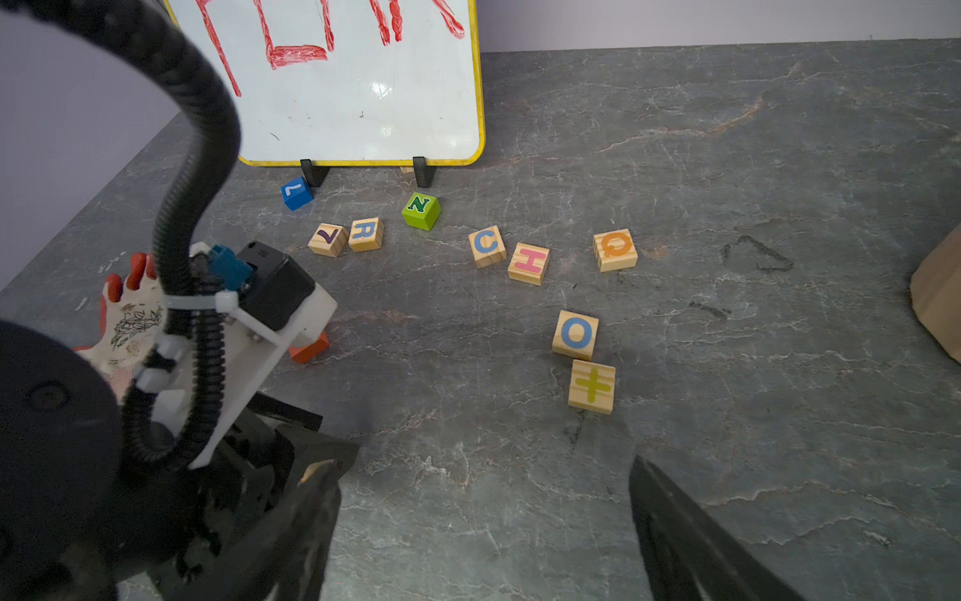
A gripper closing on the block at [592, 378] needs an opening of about 1.2 inches.
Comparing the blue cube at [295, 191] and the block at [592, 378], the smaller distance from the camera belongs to the block.
